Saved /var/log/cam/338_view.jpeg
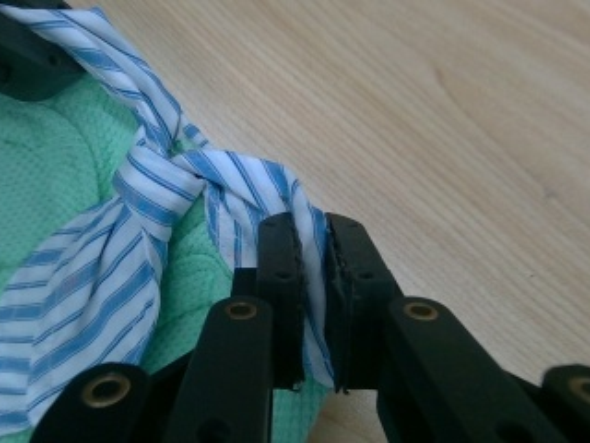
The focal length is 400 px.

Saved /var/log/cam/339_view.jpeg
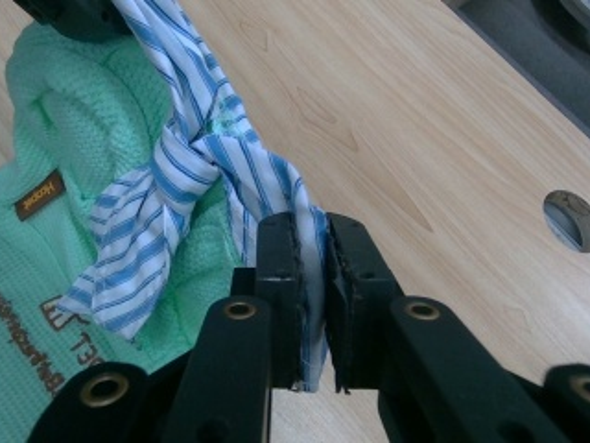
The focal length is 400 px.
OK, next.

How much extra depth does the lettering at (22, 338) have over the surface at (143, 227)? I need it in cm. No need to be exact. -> 7 cm
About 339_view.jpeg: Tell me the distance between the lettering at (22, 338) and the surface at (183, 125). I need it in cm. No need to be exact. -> 14 cm
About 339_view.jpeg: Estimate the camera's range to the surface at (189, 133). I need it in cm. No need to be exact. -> 10 cm
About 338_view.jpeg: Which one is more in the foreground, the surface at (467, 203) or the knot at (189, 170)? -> the knot at (189, 170)
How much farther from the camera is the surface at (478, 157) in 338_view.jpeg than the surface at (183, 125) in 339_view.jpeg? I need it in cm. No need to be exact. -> 4 cm
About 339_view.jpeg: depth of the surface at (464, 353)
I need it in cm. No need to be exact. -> 6 cm
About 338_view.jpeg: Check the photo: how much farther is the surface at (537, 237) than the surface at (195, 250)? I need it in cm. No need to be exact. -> 3 cm
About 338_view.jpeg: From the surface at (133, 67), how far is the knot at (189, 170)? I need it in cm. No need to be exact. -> 3 cm
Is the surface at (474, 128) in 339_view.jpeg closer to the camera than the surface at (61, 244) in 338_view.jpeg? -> no
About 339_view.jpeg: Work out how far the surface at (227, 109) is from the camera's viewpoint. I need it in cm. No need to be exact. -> 10 cm
